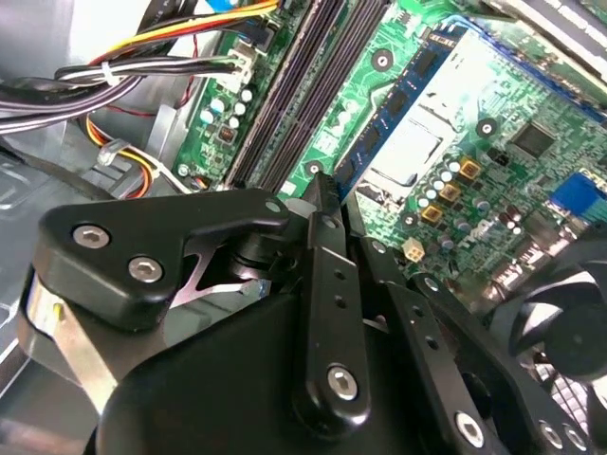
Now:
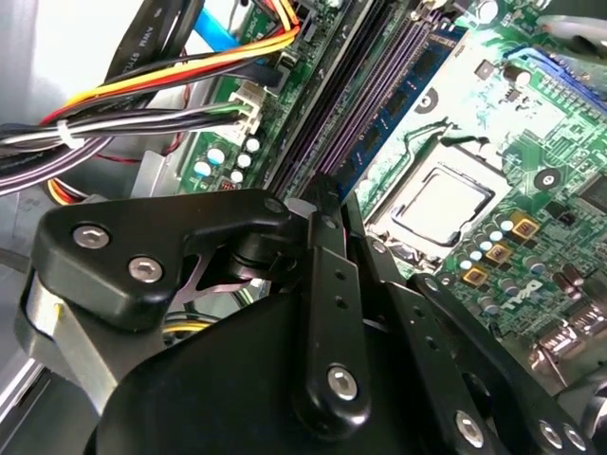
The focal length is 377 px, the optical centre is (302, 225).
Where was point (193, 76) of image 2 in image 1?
[202, 29]
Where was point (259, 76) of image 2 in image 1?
[250, 32]
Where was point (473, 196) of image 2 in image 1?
[426, 142]
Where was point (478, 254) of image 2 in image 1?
[433, 193]
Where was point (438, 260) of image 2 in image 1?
[401, 199]
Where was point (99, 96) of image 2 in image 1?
[133, 43]
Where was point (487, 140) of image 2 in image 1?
[434, 94]
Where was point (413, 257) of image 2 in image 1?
[380, 198]
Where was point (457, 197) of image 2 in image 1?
[413, 142]
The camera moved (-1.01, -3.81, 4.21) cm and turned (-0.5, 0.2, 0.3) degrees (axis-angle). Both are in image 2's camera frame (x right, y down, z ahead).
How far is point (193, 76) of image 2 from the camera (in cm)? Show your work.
Same point in image 1: (202, 29)
Lens distortion: small
Without the rotation = (202, 29) rotated by (0.5, -0.2, -0.3) degrees = (199, 25)
Shift in y = 25 - 76 = -51 px
Pixels from centre = 25 - 225 = -200 px
Depth = (focal length · move down - pixels from centre · move ahead) / shift = (377 · (-3.81) - (-200) · 4.21) / (-51) = (-1436.37 - (-842)) / (-51) = -594.37 / (-51) = 11.7 cm
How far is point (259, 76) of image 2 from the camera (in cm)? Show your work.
Same point in image 1: (250, 32)
Lens distortion: small
Without the rotation = (250, 32) rotated by (0.5, -0.2, -0.3) degrees = (247, 28)
Shift in y = 28 - 76 = -48 px
Pixels from centre = 28 - 225 = -197 px
Depth = (focal length · move down - pixels from centre · move ahead) / shift = (377 · (-3.81) - (-197) · 4.21) / (-48) = (-1436.37 - (-829.37)) / (-48) = -607 / (-48) = 12.6 cm
